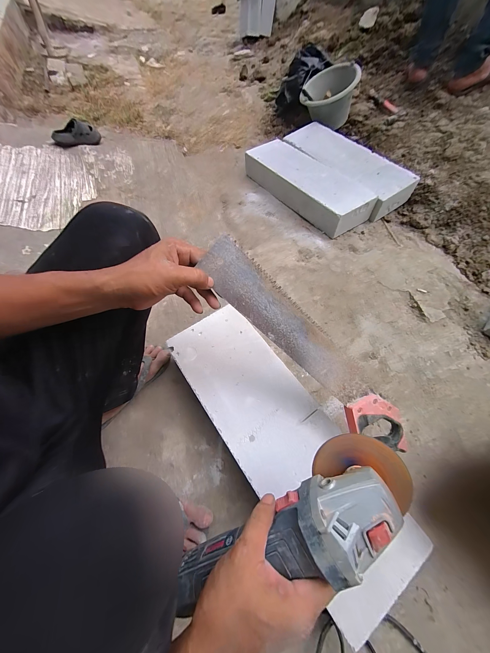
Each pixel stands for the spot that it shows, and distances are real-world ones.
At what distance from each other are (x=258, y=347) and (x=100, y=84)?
80.35 inches

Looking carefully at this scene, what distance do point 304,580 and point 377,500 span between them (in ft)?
0.32

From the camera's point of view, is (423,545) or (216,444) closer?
(423,545)

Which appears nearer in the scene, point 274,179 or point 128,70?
point 274,179

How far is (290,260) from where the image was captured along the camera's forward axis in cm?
80.0

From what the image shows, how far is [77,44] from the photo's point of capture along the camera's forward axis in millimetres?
1575

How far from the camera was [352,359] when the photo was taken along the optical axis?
16.06 inches

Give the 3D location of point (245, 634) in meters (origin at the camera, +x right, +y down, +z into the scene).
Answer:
(0.001, 0.239, 0.177)

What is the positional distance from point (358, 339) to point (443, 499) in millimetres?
389

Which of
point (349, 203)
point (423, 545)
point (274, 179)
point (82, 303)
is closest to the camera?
point (82, 303)

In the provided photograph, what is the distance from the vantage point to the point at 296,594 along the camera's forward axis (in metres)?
0.19

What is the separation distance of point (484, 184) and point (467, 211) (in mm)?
98

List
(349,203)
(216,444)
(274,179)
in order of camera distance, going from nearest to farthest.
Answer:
(216,444) → (349,203) → (274,179)

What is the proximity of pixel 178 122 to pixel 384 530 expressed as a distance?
69.10 inches

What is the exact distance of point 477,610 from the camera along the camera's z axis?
41.1cm

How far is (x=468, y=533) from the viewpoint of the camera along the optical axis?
1.532 ft

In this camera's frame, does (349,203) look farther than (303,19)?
No

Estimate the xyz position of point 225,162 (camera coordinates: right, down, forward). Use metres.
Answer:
(-0.102, -0.837, 1.164)

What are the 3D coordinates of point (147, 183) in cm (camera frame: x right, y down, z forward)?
(-42.4, -62.6, 99.6)

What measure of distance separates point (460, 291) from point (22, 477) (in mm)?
1041

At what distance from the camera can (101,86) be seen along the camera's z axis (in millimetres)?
1441

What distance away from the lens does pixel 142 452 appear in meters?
0.53

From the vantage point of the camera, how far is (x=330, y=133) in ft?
3.34
